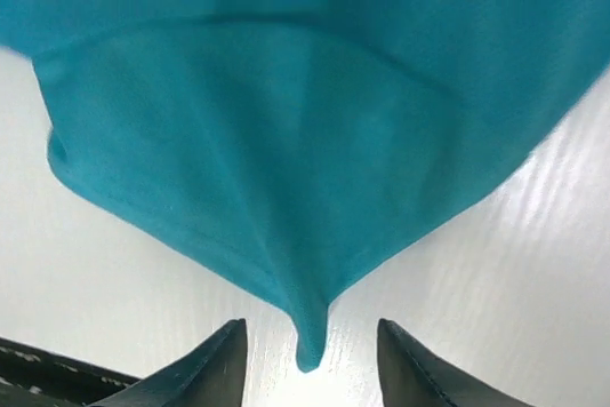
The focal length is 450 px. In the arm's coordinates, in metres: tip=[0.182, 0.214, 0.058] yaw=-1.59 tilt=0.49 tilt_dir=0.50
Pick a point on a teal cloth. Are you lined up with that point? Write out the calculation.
Teal cloth: at (290, 140)
Spot straight below the gripper: (333, 273)
Error right in the image ≈ -0.016 m
Error up in the image ≈ 0.052 m
Image right, in the arm's axes = (cos(yaw), sin(yaw)) = (cos(-1.59), sin(-1.59)) = (-0.019, -1.000)
Image up, in the arm's axes = (-sin(yaw), cos(yaw)) = (1.000, -0.019)
Move = error right × image right + error up × image up = -0.016 × (-0.019, -1.000) + 0.052 × (1.000, -0.019) = (0.052, 0.015) m
New position = tip + move = (0.182, 0.214) + (0.052, 0.015) = (0.234, 0.229) m
Distance to move = √(0.052² + 0.015²) = 0.054 m
Lined up (within 0.02 m)? 0.054 ≥ 0.02, so no
